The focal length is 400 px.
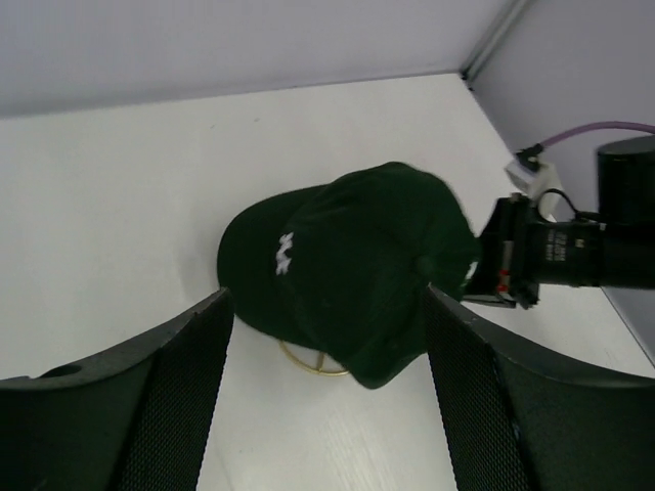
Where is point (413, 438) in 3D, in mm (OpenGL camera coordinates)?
(96, -219, -459)

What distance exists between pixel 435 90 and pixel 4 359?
29.47 inches

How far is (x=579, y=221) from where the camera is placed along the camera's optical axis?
348 mm

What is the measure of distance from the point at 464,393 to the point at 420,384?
1.355 ft

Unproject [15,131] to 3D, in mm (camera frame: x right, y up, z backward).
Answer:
(-383, 143, -482)

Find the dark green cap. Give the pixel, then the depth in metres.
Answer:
[348,266], 0.284 metres

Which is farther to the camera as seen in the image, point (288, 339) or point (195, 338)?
point (288, 339)

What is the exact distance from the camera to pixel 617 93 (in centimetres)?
61.7

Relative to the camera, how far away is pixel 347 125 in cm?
64.4

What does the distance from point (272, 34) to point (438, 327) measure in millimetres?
546

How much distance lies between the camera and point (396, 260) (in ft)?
0.906

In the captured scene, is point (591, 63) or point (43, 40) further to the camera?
point (591, 63)

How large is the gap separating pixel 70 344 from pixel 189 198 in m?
0.211

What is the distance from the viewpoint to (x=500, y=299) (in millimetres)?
370

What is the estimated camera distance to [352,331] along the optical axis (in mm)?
291

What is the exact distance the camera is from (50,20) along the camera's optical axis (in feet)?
1.383

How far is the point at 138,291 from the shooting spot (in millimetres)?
443

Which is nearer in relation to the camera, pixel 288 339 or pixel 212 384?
pixel 212 384
